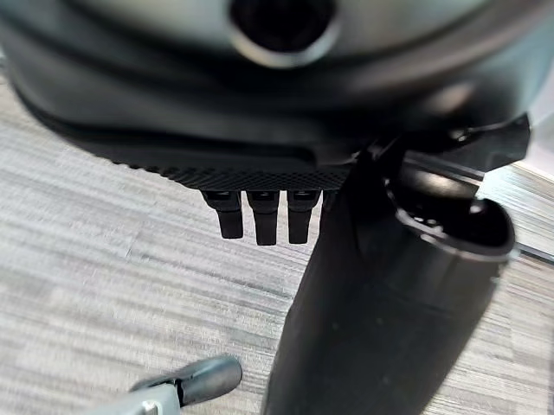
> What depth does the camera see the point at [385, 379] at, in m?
0.068
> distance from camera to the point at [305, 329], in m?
0.077
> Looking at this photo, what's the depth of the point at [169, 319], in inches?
20.1
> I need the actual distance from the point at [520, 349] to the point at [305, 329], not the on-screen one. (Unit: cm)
92.7
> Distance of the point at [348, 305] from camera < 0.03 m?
No.
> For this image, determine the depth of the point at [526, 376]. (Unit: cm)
68.0
